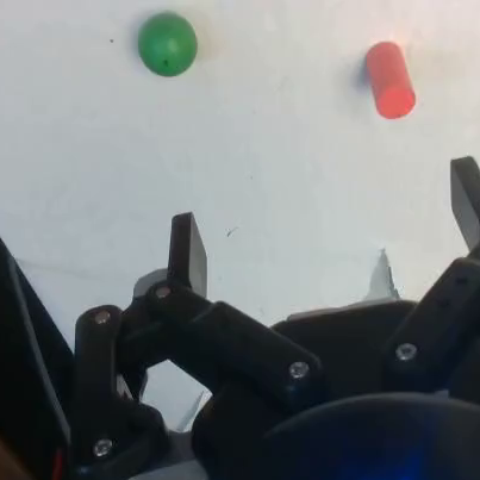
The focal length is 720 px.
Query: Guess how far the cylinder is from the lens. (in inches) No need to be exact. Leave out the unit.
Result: 21
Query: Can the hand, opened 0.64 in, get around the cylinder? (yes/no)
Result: No
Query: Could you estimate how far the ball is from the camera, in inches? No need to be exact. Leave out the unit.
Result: 20
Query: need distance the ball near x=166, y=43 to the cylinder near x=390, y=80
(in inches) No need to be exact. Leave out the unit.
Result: 6
